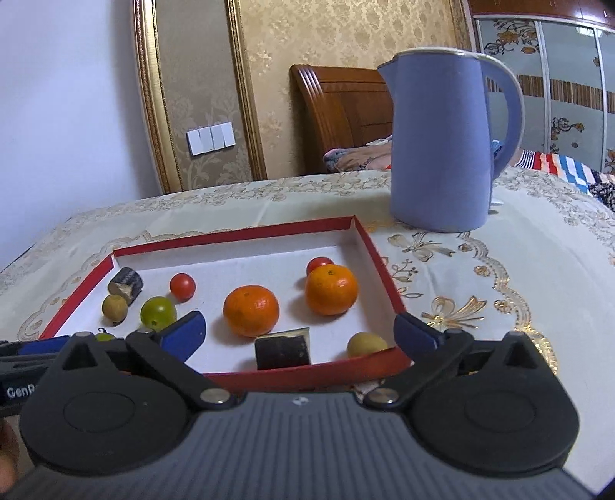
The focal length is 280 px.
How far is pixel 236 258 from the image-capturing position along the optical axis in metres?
0.333

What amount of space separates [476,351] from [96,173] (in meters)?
1.112

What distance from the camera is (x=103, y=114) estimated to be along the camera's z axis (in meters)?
0.764

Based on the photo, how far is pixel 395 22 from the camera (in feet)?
4.596

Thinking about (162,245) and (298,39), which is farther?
(298,39)

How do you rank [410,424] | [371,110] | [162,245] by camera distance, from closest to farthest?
[410,424]
[162,245]
[371,110]

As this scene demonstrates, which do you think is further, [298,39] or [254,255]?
[298,39]

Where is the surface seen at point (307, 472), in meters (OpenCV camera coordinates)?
(0.001, 0.038, 0.036)

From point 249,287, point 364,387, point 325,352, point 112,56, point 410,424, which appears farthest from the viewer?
point 112,56

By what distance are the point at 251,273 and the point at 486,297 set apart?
23.8 cm

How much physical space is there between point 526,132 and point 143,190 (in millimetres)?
3682

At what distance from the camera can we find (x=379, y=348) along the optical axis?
6.56 inches

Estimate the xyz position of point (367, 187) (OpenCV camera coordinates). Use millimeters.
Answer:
(126, -104, 517)

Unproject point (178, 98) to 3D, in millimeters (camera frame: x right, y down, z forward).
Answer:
(-419, -504, 844)

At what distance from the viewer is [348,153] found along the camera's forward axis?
112.6 cm

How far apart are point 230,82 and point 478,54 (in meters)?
0.915

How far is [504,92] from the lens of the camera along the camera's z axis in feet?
0.914

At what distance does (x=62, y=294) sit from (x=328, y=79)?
1.291 m

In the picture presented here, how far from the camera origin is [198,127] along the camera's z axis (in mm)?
922

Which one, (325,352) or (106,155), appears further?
(106,155)

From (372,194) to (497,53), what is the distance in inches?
138.44

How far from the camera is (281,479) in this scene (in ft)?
0.114

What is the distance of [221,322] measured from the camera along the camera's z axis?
0.788 ft
